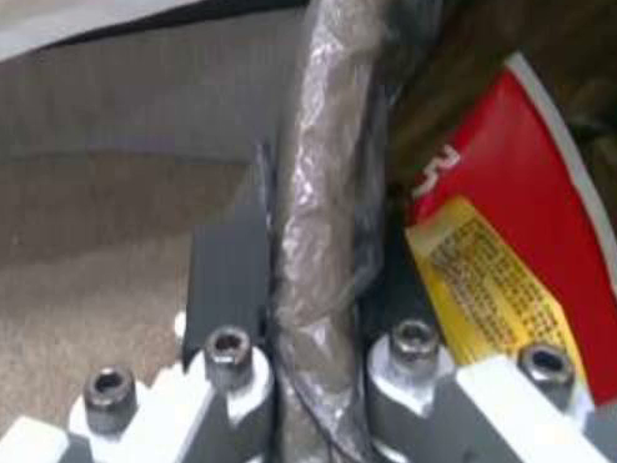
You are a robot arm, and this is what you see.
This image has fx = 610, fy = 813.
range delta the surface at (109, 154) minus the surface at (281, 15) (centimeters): 16
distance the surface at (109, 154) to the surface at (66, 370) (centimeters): 21
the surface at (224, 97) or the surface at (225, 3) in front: surface at (225, 3)
